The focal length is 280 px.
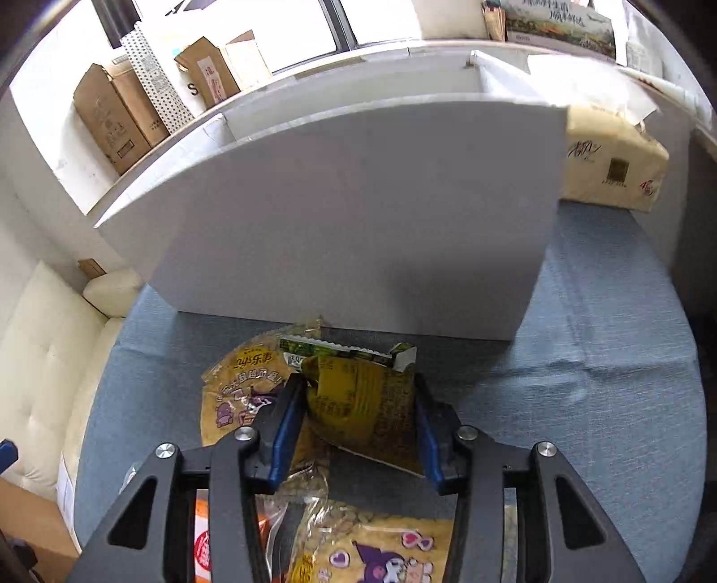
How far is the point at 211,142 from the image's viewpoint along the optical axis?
0.792 ft

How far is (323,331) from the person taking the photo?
6.71 inches

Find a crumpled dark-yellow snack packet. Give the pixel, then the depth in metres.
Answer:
(359,381), 0.101 metres

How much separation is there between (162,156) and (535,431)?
0.356 meters

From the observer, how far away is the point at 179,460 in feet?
0.201

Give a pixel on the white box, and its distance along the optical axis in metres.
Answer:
(359, 215), 0.090 metres

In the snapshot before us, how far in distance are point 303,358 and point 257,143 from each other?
0.085 metres

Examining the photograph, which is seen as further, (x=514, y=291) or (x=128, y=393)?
(x=128, y=393)

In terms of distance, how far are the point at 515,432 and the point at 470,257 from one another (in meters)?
0.087

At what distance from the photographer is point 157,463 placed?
56 mm

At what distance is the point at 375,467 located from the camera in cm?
11.8

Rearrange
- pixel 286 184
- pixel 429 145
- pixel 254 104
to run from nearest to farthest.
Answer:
pixel 429 145 < pixel 286 184 < pixel 254 104

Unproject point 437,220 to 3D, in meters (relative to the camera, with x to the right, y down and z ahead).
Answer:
(0.027, -0.029, 0.083)

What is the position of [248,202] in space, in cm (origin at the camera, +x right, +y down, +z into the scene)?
(-4.0, -4.1, 9.4)

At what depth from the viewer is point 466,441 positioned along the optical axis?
2.82 inches

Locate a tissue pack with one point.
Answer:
(614, 166)

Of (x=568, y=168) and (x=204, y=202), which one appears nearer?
(x=204, y=202)

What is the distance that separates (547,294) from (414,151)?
13.0 centimetres

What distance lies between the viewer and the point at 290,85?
0.674ft

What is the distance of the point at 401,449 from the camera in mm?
99
